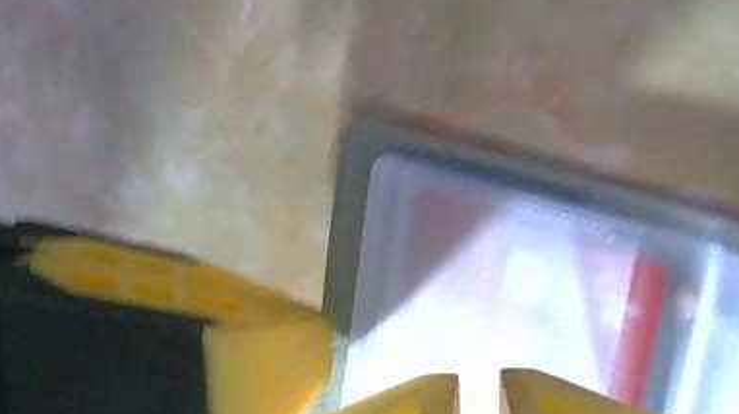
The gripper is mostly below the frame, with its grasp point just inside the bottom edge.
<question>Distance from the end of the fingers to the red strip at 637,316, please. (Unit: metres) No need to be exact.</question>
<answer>Roughly 0.05 m.</answer>
